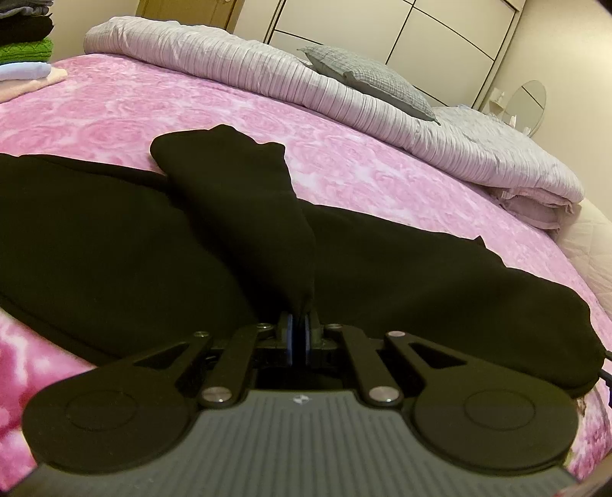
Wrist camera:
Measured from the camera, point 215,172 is 22 centimeters away.
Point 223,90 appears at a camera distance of 59 centimeters.
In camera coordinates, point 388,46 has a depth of 166 centimeters.
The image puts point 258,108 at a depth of 55 centimeters.
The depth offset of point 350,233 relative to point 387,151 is -42 centimeters.
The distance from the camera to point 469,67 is 168 centimeters.
